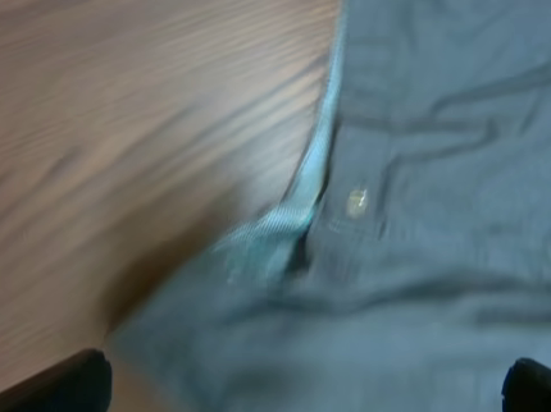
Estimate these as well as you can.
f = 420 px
**Question:** From the tips of the fingers, how far is it to the grey cloth at (518, 239) (cm)?
**Answer:** 29.6 centimeters, roughly.

